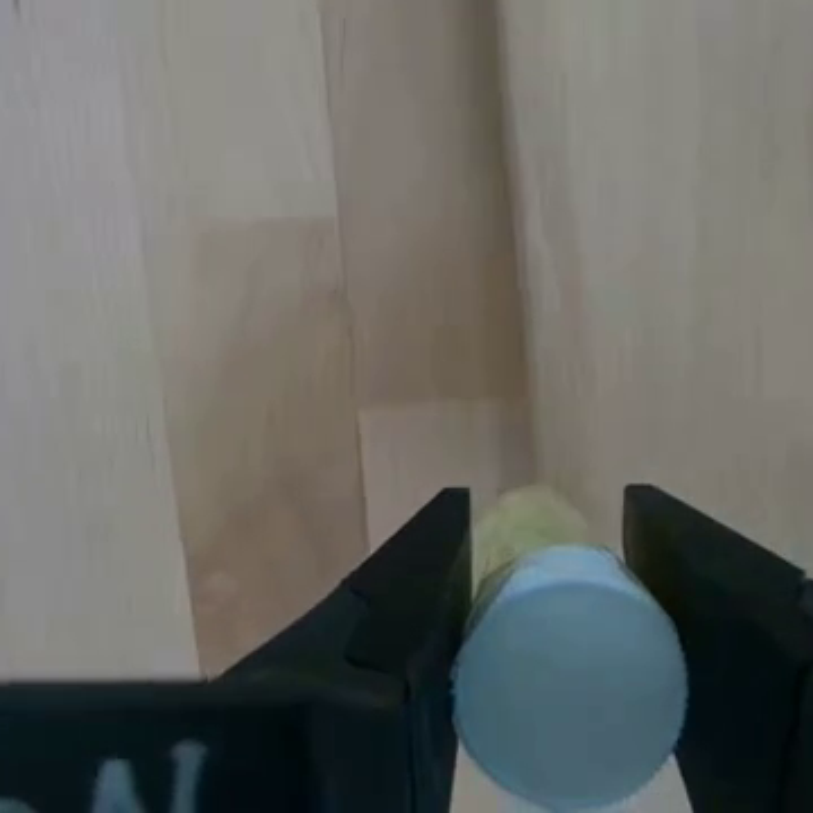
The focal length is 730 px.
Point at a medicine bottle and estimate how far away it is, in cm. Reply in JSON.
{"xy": [563, 665], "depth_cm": 7.5}
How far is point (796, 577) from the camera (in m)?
0.08
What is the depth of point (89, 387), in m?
0.18
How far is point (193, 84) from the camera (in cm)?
17.4
